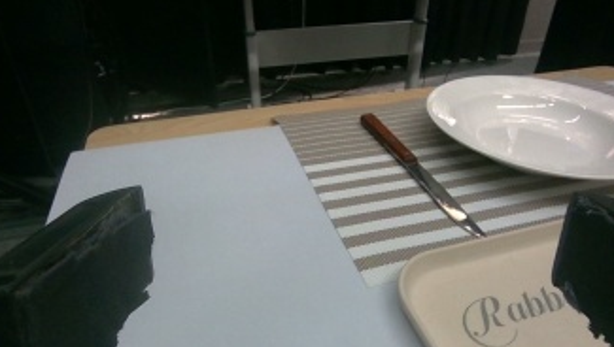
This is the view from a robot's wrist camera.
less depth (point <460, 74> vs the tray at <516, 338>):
The tray at <516, 338>.
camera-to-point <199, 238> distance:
294 millimeters.
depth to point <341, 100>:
548 millimeters.
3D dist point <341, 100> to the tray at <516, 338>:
386 millimeters.
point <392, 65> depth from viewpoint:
2428 millimeters.
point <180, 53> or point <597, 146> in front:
Point <597, 146>.
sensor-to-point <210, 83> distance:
1683 millimeters.
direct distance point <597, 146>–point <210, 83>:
1501 millimeters.
